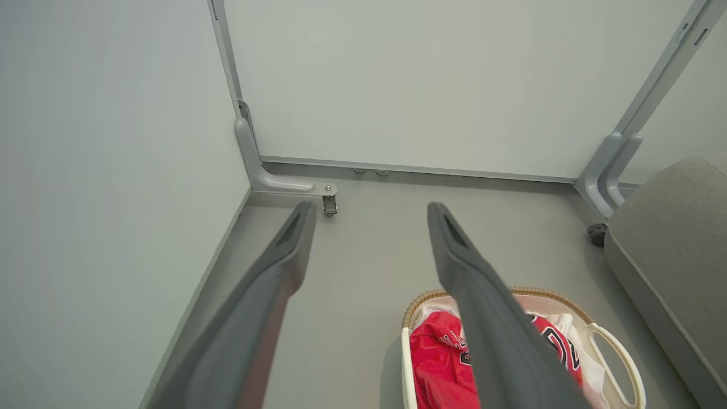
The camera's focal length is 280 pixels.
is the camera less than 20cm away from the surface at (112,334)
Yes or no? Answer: No.
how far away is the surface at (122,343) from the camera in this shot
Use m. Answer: Approximately 0.321m.
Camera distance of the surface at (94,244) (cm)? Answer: Approximately 28.1cm.
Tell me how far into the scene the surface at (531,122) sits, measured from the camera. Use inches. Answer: Approximately 28.4in.
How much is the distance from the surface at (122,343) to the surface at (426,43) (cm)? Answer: Approximately 75.4cm.
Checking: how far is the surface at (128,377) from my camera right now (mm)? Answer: Approximately 328mm.
